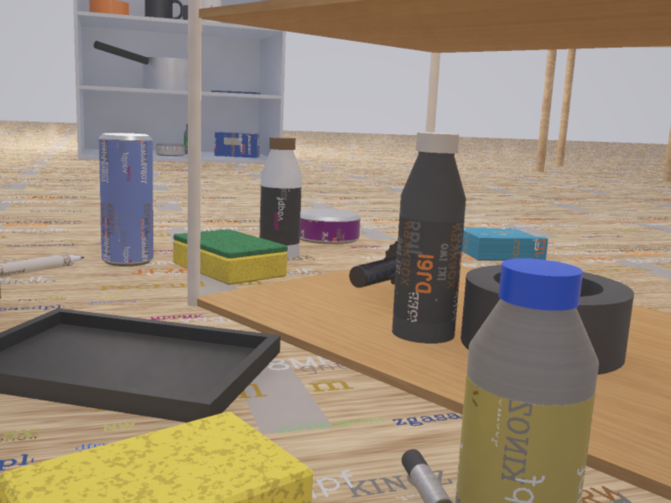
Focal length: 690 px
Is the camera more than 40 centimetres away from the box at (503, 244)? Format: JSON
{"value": true}

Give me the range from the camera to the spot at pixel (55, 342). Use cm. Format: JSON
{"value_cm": 47.7}

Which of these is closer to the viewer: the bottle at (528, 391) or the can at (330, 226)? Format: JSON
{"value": "bottle"}

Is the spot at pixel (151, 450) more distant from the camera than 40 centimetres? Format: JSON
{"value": false}

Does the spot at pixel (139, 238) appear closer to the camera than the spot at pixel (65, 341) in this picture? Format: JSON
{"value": false}

